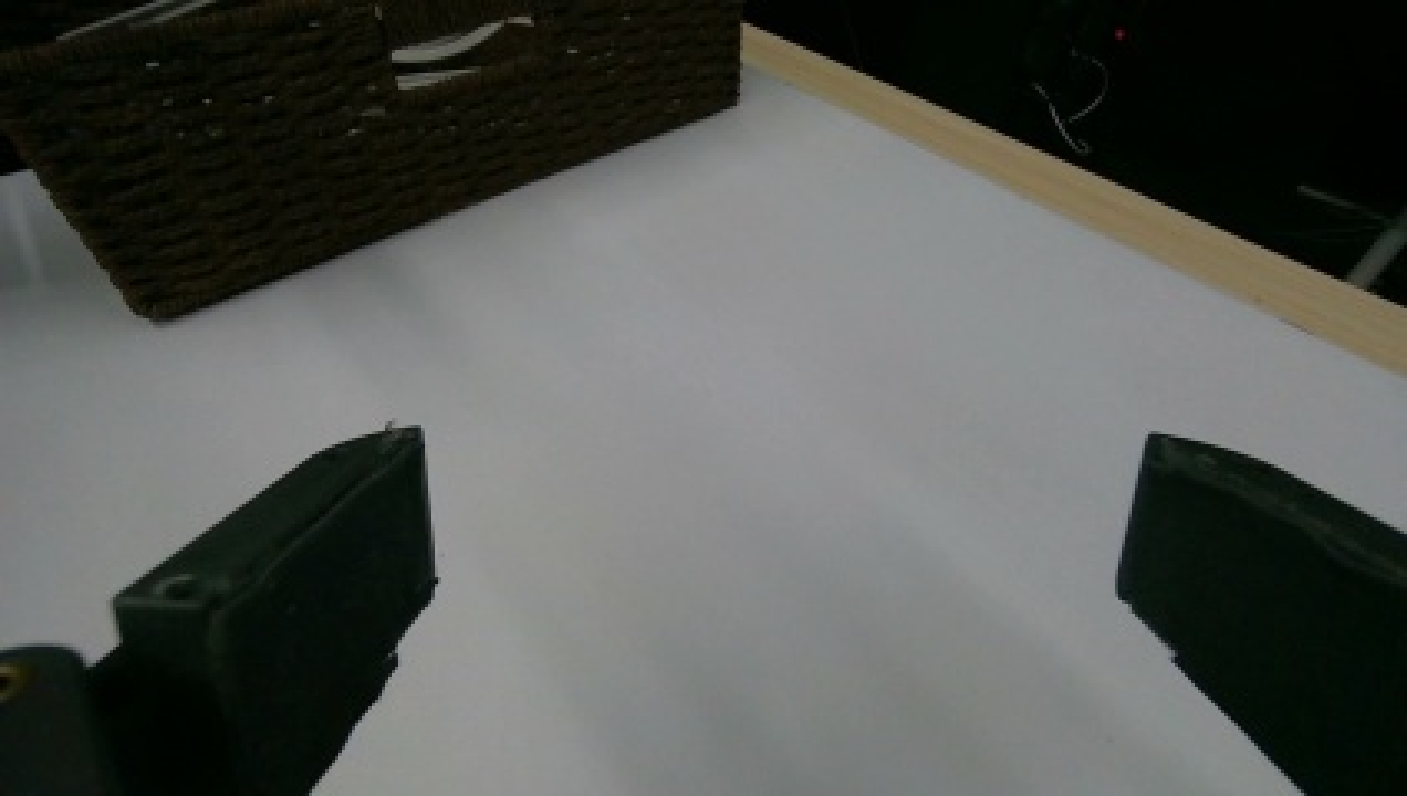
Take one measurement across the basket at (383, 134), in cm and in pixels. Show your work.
Physical span ≈ 37.3 cm
Edge pixels: (52, 193), (736, 46)
Span in pixels = √((736 − 52)² + (193 − 46)²) = 700 px
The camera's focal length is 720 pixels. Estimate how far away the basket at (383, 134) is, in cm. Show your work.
Depth = focal length × physical span ÷ span in pixels = 720 × 37.3 ÷ 700 = 38.4 cm
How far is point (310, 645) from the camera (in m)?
0.066
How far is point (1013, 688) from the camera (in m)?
0.228
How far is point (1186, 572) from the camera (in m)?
0.077
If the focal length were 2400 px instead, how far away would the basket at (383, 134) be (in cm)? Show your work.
Depth = focal length × physical span ÷ span in pixels = 2400 × 37.3 ÷ 700 = 127.9 cm
